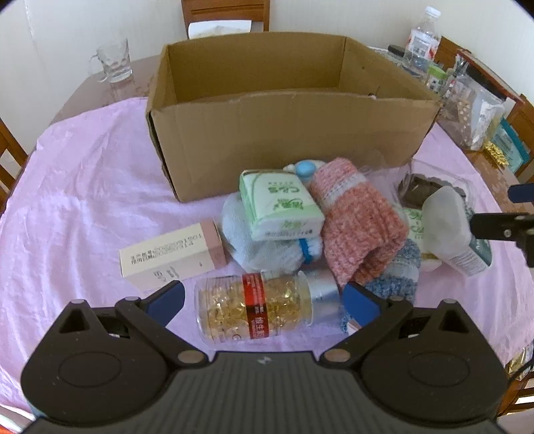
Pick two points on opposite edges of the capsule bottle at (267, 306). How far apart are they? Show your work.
Actual span ≈ 4.3 cm
Opposite edges: (264, 272), (271, 337)
Span in the image = √((271 - 264)² + (337 - 272)²) = 65 px
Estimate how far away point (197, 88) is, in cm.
33.3
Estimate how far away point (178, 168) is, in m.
0.198
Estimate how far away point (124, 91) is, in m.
0.397
